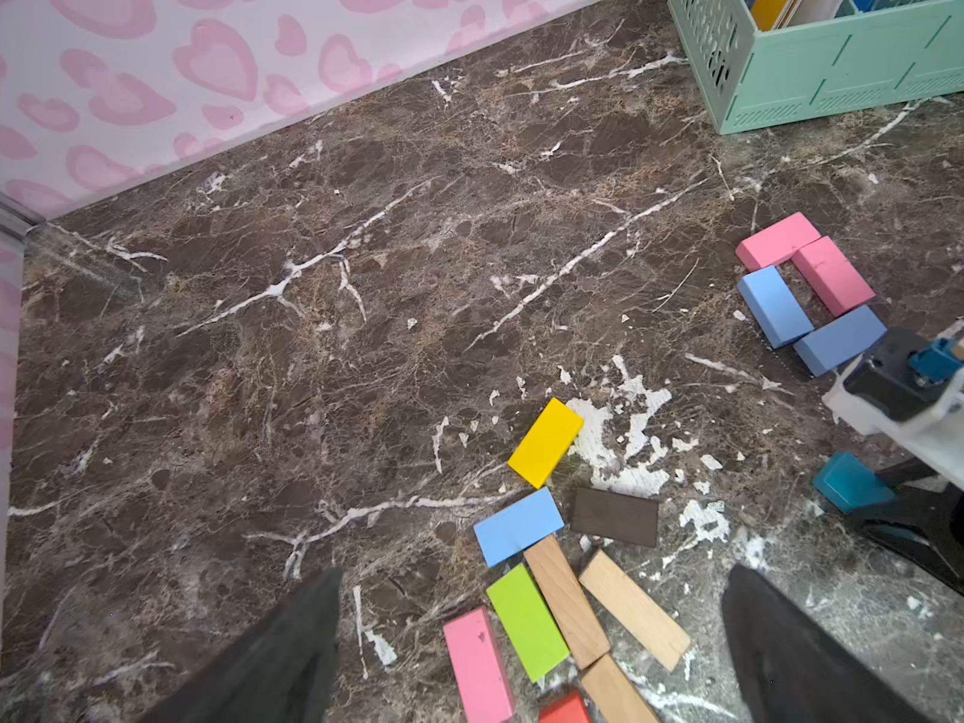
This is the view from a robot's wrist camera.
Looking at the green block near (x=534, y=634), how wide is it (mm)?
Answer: 31 mm.
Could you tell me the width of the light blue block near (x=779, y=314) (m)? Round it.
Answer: 0.04 m.
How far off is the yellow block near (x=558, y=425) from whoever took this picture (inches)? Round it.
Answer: 12 in.
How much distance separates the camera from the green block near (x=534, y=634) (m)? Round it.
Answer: 0.27 m.
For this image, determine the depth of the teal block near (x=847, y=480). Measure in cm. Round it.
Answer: 28 cm.
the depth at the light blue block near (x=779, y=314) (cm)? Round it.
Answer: 33 cm.
